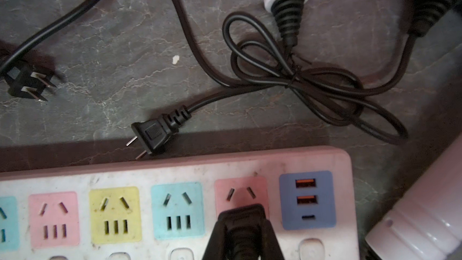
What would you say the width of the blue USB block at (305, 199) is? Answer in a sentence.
In reality, the blue USB block at (305, 199) is 34 millimetres wide.
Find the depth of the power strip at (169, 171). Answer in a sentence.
The power strip at (169, 171) has a depth from the camera of 120 millimetres.
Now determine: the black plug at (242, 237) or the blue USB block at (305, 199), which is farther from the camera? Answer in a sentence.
Of the black plug at (242, 237) and the blue USB block at (305, 199), the camera is farther from the blue USB block.
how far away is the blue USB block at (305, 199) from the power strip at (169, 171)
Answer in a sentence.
Between the power strip at (169, 171) and the blue USB block at (305, 199), the distance is 91 millimetres.
